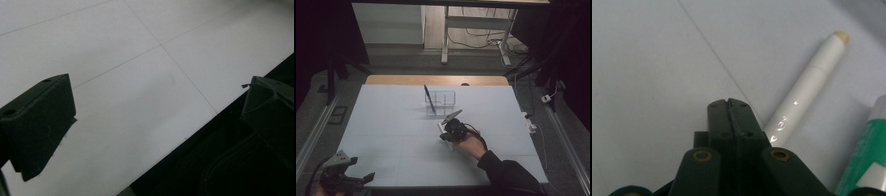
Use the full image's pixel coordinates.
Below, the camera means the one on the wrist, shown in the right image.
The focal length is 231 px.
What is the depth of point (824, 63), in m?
0.127
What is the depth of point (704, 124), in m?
0.131
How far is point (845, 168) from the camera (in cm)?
11.7
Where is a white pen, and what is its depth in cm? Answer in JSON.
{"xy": [805, 90], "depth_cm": 12.4}
